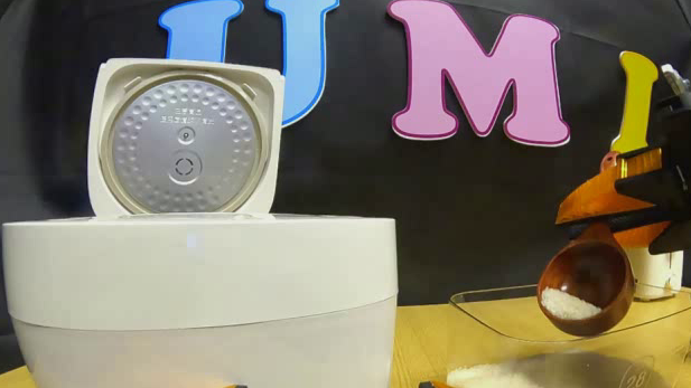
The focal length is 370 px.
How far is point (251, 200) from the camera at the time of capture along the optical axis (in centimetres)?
41.1

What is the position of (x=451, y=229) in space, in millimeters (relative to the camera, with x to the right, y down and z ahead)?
(198, 72, 643)

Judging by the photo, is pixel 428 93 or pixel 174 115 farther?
pixel 428 93

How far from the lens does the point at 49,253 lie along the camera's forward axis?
4.08 inches

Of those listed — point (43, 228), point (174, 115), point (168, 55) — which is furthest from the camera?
point (168, 55)

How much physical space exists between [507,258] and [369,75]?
475 millimetres

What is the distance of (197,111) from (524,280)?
2.274 ft

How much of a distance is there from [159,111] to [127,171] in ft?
0.281

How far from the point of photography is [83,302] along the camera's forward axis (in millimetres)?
107

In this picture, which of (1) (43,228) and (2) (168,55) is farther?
(2) (168,55)

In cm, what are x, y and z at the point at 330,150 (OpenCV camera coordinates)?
(-2.4, -8.4, 59.8)

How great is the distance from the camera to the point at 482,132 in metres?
0.604

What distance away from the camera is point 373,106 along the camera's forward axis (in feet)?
1.936

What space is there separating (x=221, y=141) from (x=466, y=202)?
0.445m

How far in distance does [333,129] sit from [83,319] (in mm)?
523

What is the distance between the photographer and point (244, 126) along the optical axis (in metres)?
0.402

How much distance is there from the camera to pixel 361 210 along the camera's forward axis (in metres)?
0.625

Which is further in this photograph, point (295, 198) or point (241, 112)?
point (295, 198)

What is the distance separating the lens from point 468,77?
0.584 meters

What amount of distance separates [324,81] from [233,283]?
51.1 cm

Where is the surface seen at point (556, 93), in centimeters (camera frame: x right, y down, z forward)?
(40.9, -23.5, 59.5)

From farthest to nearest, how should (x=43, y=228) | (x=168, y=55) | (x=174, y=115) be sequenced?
1. (x=168, y=55)
2. (x=174, y=115)
3. (x=43, y=228)

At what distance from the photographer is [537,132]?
23.91 inches
